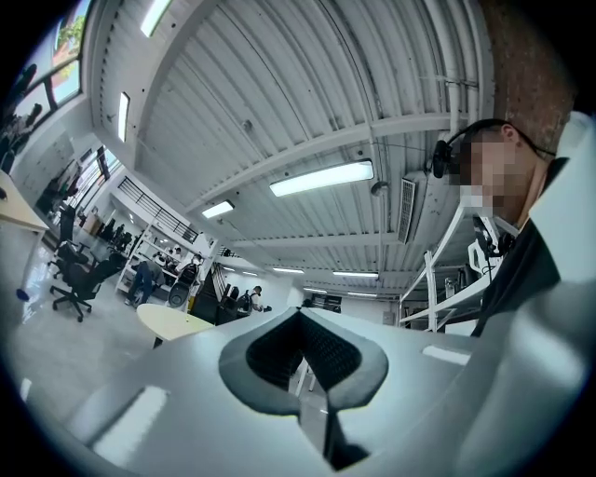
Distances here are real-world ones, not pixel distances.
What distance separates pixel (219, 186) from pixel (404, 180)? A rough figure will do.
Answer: 2.8 m
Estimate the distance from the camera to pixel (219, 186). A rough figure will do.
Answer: 2.3 m
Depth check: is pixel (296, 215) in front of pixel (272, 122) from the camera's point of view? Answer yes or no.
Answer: No
